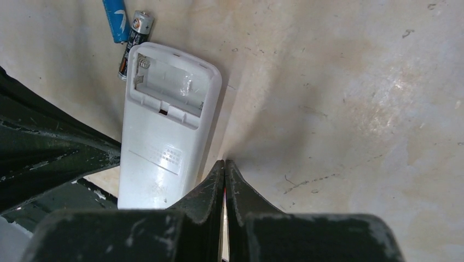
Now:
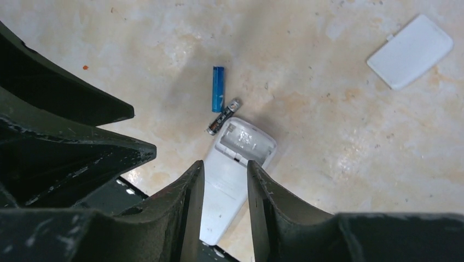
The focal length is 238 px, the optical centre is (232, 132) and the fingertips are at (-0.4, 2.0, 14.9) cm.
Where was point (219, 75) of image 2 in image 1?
out of view
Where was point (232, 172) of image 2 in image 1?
[163, 132]
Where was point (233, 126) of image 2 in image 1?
[147, 59]
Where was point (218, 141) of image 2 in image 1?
[130, 88]
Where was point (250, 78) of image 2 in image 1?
out of view
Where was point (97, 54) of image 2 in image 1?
out of view
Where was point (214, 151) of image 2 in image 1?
[129, 104]
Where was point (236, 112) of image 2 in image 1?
[150, 34]
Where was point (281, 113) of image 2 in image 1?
[217, 16]
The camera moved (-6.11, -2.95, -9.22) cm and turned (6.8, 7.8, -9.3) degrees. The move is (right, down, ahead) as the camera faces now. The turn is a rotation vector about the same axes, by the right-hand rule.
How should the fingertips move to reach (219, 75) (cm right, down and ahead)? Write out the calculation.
In image 1: out of view, so can't triangulate
Estimated depth ≈ 21.8 cm
Right of the camera = (x - centre x) · depth / focal length = (219 - 232) · 21.8 / 238 = -1.2 cm
Down from the camera = (y - centre y) · depth / focal length = (75 - 132) · 21.8 / 238 = -5.2 cm
Offset = (right, down, depth) - fingertips = (-1.2, -5.2, 21.8) - (-0.4, 2.0, 14.9) = (-0.8, -7.2, 6.9) cm
Between the fingers? no
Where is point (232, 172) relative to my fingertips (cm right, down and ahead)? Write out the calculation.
In image 1: (163, 132)
Lens distortion: small
With the camera's turn undone = (163, 132) rotated by (-6.8, -7.8, 9.3) degrees = (125, 146)
Parallax in x = 125 - 232 = -107 px
Pixels from centre = 125 - 232 = -107 px
Depth = (focal length · move right - pixels from centre · move ahead) / parallax = (238 · (-6.11) - (-107) · (-9.22)) / (-107) = (-1454.18 - 986.54) / (-107) = -2440.72 / (-107) = 22.8 cm
Right of the camera = (x - centre x) · depth / focal length = (232 - 232) · 22.8 / 238 = 0.0 cm
Down from the camera = (y - centre y) · depth / focal length = (172 - 132) · 22.8 / 238 = 3.8 cm
Offset = (right, down, depth) - fingertips = (0.0, 3.8, 22.8) - (-0.4, 2.0, 14.9) = (0.4, 1.8, 7.9) cm
Between the fingers? no
